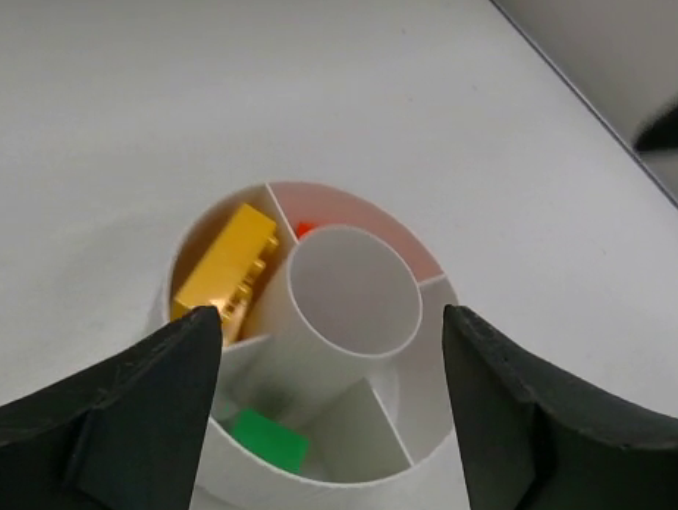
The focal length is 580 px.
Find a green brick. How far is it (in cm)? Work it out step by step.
Position in the image: (266, 438)
Opposite edges: (234, 423), (303, 458)
Apparent size = sqrt((303 - 234)^2 + (458 - 423)^2) = 77 px
True size ≈ 3.2 cm
Distance from the camera = focal length * true size / apparent size = 580 * 3.2 / 77 = 24.1 cm
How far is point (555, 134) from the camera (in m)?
0.621
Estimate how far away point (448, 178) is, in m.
0.499
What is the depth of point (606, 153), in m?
0.650
